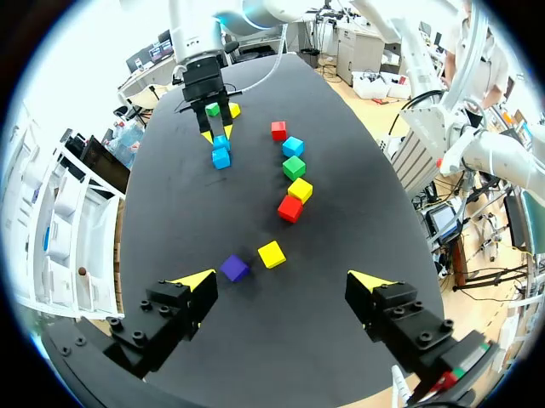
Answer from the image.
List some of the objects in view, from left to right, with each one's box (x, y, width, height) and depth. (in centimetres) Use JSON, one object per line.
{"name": "green cube", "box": [205, 103, 15, 13], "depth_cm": 43.0}
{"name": "blue cube", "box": [212, 147, 19, 22], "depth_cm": 34.2}
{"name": "blue cube", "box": [213, 135, 18, 16], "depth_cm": 35.7}
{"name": "purple cube", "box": [220, 255, 30, 27], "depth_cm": 25.4}
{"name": "yellow cube", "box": [229, 103, 12, 16], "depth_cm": 42.0}
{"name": "yellow cube", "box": [258, 241, 28, 28], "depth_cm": 25.7}
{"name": "red cube", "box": [271, 122, 16, 19], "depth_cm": 35.5}
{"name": "red cube", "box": [278, 196, 25, 28], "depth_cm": 28.2}
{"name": "blue cube", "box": [282, 137, 22, 20], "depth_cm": 33.0}
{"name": "green cube", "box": [283, 156, 23, 25], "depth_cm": 31.2}
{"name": "yellow cube", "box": [288, 178, 25, 26], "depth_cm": 29.2}
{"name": "white storage bin", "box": [353, 71, 36, 28], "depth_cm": 143.7}
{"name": "white storage bin", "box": [381, 72, 30, 27], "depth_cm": 144.5}

